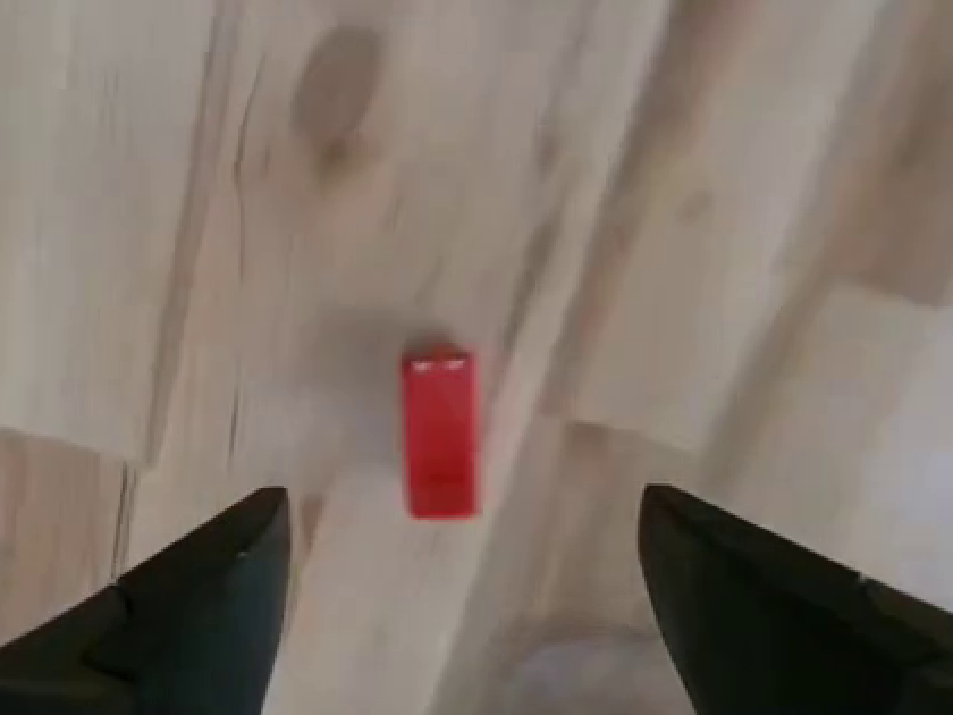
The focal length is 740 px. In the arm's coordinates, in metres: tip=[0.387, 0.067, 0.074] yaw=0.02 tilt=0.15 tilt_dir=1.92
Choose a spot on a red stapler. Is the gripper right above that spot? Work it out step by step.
Red stapler: pixel (439, 432)
Where the gripper would land: (467, 418)
Gap right in the image ≈ -0.006 m
Gap up in the image ≈ -0.003 m
Image right, in the arm's axes = (cos(yaw), sin(yaw)) = (cos(0.02), sin(0.02)) = (1.000, 0.020)
Image up, in the arm's axes = (-sin(yaw), cos(yaw)) = (-0.020, 1.000)
Move = gap right × image right + gap up × image up = -0.006 × (1.000, 0.020) + (-0.003) × (-0.020, 1.000) = (-0.006, -0.003) m
New position = tip + move = (0.387, 0.067) + (-0.006, -0.003) = (0.381, 0.064) m
Distance to move = √((-0.006)² + (-0.003)²) = 0.007 m
Lined up (within 0.02 m)? 0.007 < 0.02, so yes
